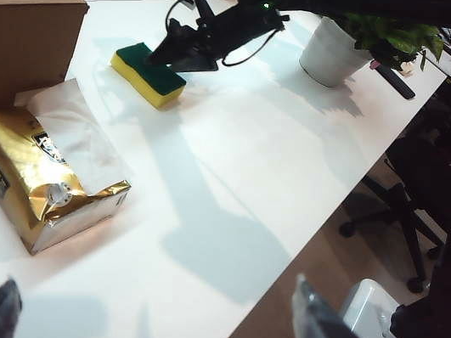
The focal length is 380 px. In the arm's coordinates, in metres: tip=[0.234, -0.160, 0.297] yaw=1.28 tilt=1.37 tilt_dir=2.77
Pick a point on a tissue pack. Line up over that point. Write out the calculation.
Tissue pack: at (39, 192)
Spot straight below the gripper: below the image
Gap right in the image: about -0.053 m
Gap up in the image: about 0.180 m
Image right, in the arm's axes = (cos(yaw), sin(yaw)) = (cos(1.28), sin(1.28)) = (0.287, 0.958)
Image up, in the arm's axes = (-sin(yaw), cos(yaw)) = (-0.958, 0.287)
Move = gap right * image right + gap up * image up = -0.053 * (0.287, 0.958) + 0.180 * (-0.958, 0.287) = (-0.188, 0.001) m
Goal = tip + move = (0.234, -0.160) + (-0.188, 0.001) = (0.046, -0.159) m
Length of the move = sqrt((-0.188)^2 + 0.001^2) = 0.188 m
Lined up before moving (within 0.02 m)? 0.188 >= 0.02, so no
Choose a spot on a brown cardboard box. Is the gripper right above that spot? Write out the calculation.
Brown cardboard box: at (0, 14)
Spot straight below the gripper: below the image
Gap right in the image: about -0.122 m
Gap up in the image: about 0.251 m
Image right, in the arm's axes = (cos(yaw), sin(yaw)) = (cos(1.28), sin(1.28)) = (0.287, 0.958)
Image up, in the arm's axes = (-sin(yaw), cos(yaw)) = (-0.958, 0.287)
Move = gap right * image right + gap up * image up = -0.122 * (0.287, 0.958) + 0.251 * (-0.958, 0.287) = (-0.275, -0.045) m
Goal = tip + move = (0.234, -0.160) + (-0.275, -0.045) = (-0.041, -0.205) m
Length of the move = sqrt((-0.275)^2 + (-0.045)^2) = 0.279 m
Lined up (within 0.02 m)? 0.279 >= 0.02, so no
